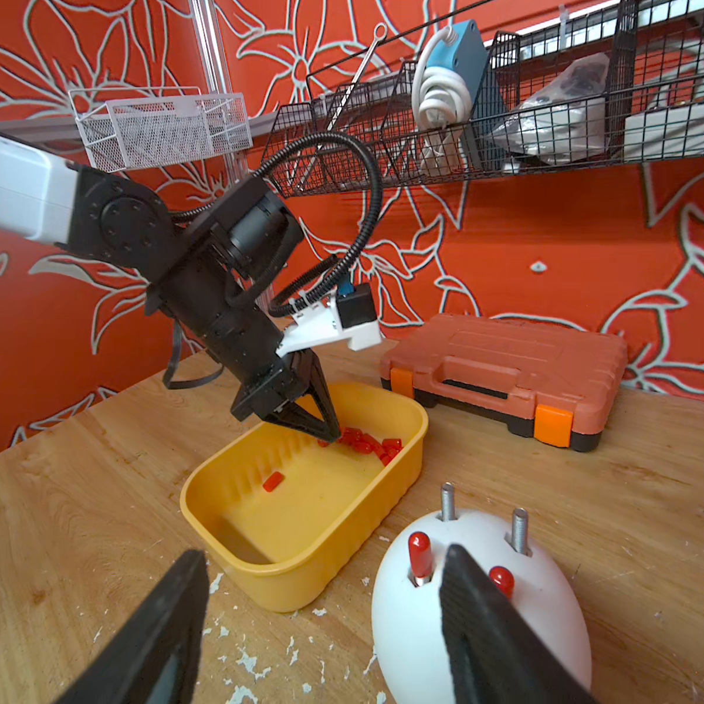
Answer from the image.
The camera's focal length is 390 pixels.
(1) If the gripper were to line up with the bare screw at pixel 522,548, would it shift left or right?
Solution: right
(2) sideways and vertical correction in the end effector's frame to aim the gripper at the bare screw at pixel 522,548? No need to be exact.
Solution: right by 107 mm, down by 101 mm
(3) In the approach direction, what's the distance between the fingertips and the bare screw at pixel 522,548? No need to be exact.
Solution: 84 mm
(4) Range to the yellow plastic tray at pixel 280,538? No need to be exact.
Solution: 390 mm
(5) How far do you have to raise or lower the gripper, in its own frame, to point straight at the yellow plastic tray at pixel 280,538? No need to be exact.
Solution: down by 248 mm
